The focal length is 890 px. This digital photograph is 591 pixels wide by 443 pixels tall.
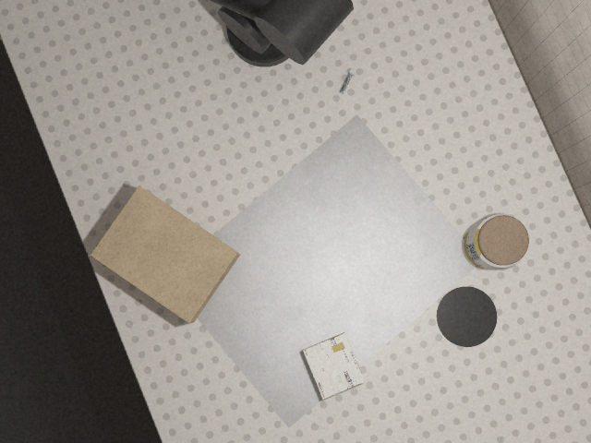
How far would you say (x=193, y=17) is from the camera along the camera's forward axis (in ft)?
5.093

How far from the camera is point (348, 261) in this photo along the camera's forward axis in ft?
4.969

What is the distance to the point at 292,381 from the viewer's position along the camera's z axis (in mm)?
1496

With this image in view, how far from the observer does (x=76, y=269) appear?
84.39 inches

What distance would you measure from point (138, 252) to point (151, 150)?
19.5 cm

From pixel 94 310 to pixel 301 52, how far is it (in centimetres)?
113.2

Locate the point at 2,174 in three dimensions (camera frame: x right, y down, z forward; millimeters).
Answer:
(-606, -96, 1828)

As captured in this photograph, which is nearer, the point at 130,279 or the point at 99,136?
the point at 130,279

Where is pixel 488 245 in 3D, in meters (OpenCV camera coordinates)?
(0.301, 0.037, 1.386)

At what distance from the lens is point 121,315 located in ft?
4.938

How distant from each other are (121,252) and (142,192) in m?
0.104

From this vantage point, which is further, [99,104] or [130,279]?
[99,104]

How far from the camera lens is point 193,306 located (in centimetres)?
143.3

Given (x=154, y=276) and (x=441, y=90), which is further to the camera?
(x=441, y=90)

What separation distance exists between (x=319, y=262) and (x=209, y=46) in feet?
1.391

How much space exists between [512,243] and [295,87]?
1.509ft

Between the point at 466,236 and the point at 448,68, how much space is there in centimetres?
30.1

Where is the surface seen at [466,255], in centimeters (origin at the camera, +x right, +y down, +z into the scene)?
(28.8, 5.7, 149.0)

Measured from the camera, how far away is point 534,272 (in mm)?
1515

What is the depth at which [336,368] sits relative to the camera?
4.819 feet

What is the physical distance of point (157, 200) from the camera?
1448 mm
